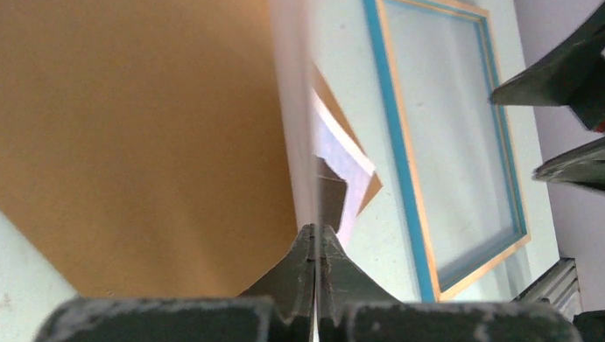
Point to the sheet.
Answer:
[293,97]

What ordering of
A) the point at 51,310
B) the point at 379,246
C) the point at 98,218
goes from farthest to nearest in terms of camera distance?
the point at 379,246 > the point at 98,218 > the point at 51,310

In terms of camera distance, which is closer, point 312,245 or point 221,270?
point 312,245

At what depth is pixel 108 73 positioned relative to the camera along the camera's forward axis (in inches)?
11.45

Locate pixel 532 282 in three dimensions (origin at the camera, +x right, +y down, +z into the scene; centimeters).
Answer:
(45.2, 21.8, 70.4)

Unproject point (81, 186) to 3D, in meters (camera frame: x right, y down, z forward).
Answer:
(-0.153, 0.011, 0.269)

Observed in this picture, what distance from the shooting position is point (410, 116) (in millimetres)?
521

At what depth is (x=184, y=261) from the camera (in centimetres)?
30.3

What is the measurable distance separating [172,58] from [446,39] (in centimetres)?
46.8

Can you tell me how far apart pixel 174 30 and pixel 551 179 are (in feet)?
1.043

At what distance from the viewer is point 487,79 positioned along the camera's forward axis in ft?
2.260

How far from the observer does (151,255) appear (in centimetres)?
28.9

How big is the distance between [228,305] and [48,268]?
0.898 feet

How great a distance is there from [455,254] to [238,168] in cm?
37.2

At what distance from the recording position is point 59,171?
26.2 cm

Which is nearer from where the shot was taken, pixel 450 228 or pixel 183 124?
pixel 183 124

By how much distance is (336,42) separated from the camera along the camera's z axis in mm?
452

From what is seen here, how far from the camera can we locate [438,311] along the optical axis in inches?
1.25
